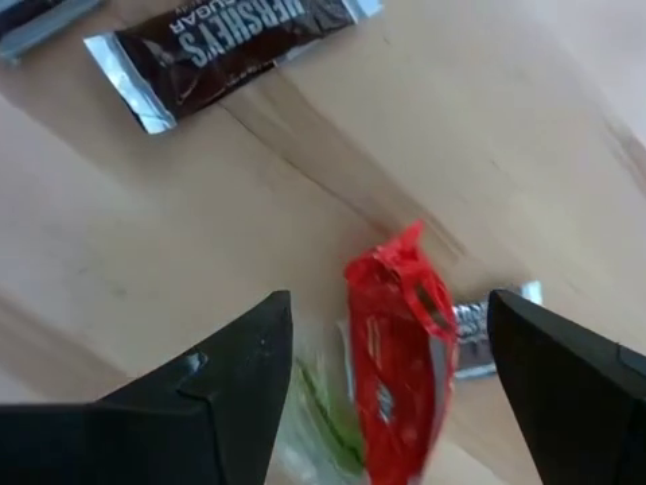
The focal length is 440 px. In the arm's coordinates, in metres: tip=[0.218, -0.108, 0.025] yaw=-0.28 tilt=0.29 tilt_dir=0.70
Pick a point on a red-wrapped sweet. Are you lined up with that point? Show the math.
Red-wrapped sweet: pixel (396, 364)
Spot straight below the gripper: (387, 296)
Offset right in the image: about 0.003 m
Offset up in the image: about -0.021 m
Image right, in the arm's axes = (cos(yaw), sin(yaw)) = (cos(-0.28), sin(-0.28)) = (0.961, -0.276)
Image up, in the arm's axes = (-sin(yaw), cos(yaw)) = (0.276, 0.961)
Move = offset right * image right + offset up * image up = 0.003 * (0.961, -0.276) + (-0.021) * (0.276, 0.961) = (-0.003, -0.021) m
New position = tip + move = (0.218, -0.108) + (-0.003, -0.021) = (0.215, -0.129) m
Length of the move = sqrt((-0.003)^2 + (-0.021)^2) = 0.021 m
Lined up (within 0.02 m)? 0.021 >= 0.02, so no
